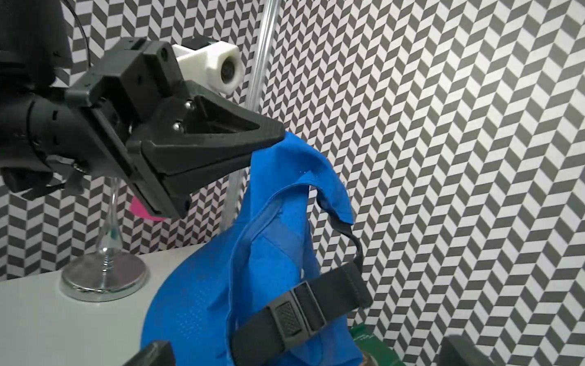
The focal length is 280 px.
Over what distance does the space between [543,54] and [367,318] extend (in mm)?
547

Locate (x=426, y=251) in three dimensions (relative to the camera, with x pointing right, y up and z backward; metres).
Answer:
(0.258, -0.125, -0.541)

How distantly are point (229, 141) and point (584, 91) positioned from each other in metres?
0.527

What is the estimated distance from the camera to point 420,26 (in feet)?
1.774

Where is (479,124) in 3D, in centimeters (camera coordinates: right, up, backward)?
(32.1, 9.4, -48.6)

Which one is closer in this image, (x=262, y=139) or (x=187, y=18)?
(x=262, y=139)

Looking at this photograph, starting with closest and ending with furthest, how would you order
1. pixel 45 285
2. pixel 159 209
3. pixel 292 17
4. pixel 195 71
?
pixel 159 209
pixel 195 71
pixel 45 285
pixel 292 17

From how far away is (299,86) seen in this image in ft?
2.372

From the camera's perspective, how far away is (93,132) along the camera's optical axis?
14.5cm

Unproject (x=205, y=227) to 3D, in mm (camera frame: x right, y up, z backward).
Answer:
(-269, -130, -837)

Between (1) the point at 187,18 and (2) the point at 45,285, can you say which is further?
(1) the point at 187,18

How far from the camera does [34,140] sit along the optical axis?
173 mm

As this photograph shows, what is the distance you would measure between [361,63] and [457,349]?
62.0cm

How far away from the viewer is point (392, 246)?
1.906 feet

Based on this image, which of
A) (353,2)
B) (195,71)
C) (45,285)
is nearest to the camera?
(195,71)

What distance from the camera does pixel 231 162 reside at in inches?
6.78

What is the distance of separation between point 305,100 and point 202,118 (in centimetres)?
55.5

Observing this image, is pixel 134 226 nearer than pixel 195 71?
No

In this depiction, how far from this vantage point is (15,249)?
0.523 m

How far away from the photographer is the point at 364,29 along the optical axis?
0.608m

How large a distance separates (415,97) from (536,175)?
0.748 ft

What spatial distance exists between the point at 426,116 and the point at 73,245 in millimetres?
788

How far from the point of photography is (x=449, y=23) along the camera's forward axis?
0.511m
